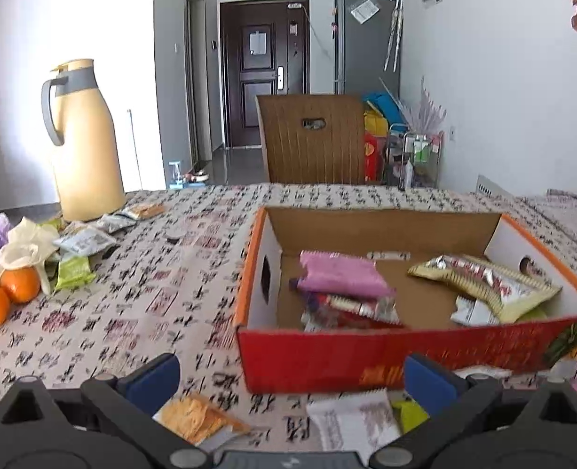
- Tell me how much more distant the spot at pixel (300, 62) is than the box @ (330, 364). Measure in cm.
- The spot at pixel (300, 62) is farther by 411.0 cm.
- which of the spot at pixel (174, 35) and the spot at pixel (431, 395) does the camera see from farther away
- The spot at pixel (174, 35) is further.
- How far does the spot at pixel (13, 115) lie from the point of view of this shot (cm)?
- Somewhere near 243.2 cm.
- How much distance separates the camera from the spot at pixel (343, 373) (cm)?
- Roughly 23.7 cm from the viewpoint.
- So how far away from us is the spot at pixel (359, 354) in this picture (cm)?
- Roughly 22.6 cm.
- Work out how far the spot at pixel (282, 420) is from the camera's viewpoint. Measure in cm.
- 23.0 cm from the camera.
